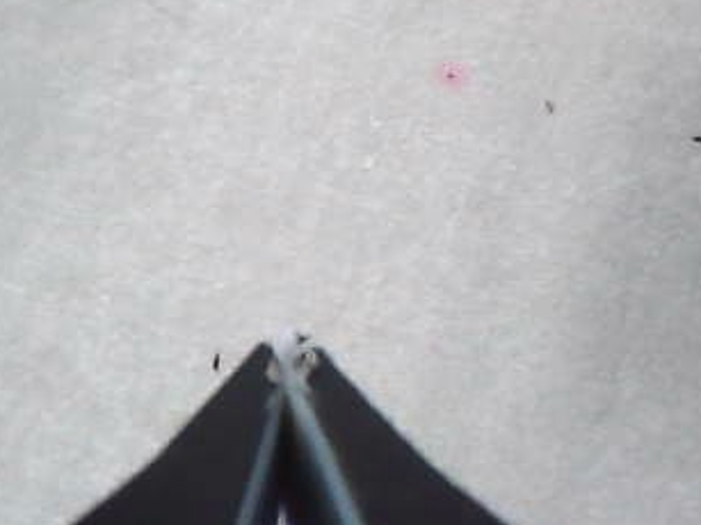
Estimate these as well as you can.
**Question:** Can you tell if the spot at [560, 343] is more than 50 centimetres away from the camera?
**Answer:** no

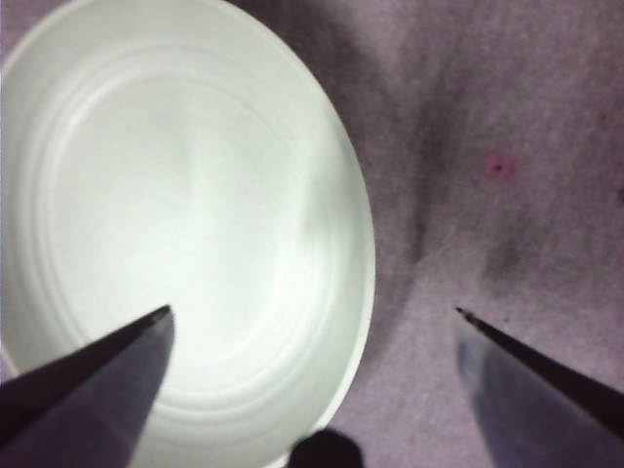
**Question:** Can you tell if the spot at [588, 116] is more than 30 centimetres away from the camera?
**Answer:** no

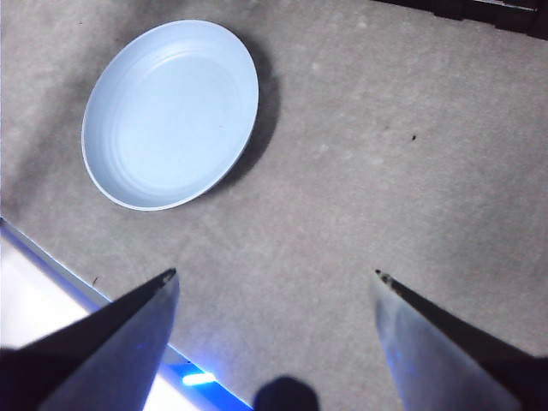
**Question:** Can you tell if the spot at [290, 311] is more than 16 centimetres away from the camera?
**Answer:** yes

